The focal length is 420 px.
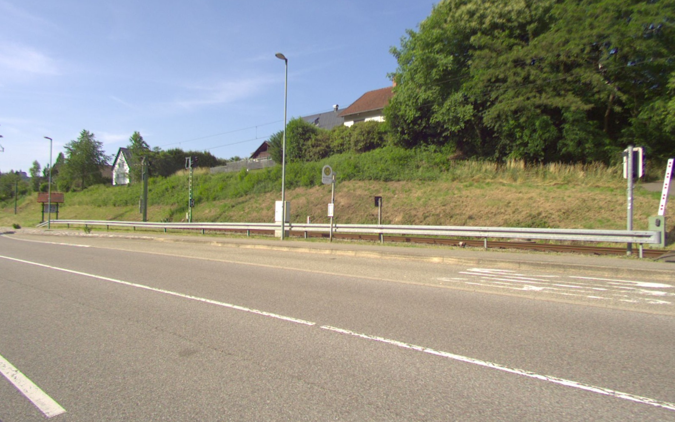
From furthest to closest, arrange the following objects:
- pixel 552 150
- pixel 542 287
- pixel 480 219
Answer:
pixel 552 150
pixel 480 219
pixel 542 287

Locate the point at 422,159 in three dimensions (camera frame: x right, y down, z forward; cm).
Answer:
(661, -389, 3333)

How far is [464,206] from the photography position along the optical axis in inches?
947

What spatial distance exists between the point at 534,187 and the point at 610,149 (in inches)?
245

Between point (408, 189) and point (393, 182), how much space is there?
2.18 m

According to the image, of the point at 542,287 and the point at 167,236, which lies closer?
the point at 542,287

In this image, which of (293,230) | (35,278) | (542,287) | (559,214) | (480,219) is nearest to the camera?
(542,287)

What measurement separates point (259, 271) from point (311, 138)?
32.6 metres

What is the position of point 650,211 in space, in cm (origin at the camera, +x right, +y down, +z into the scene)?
(1331, 2, 1867)

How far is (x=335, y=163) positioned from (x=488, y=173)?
49.8 ft

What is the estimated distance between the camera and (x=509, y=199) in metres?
23.2

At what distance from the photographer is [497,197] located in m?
23.9

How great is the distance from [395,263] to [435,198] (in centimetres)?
1493

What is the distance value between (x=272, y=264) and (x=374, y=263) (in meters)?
2.88

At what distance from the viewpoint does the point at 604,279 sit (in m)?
9.26

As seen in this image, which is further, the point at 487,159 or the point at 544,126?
the point at 487,159

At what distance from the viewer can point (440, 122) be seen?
1144 inches

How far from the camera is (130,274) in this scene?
33.4 ft

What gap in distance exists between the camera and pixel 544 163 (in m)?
30.5

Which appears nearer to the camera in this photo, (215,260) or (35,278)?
(35,278)

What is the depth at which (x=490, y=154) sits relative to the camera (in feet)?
104

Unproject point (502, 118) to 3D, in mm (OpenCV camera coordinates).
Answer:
(9837, -5366, 25665)

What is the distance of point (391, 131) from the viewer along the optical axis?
35363 millimetres
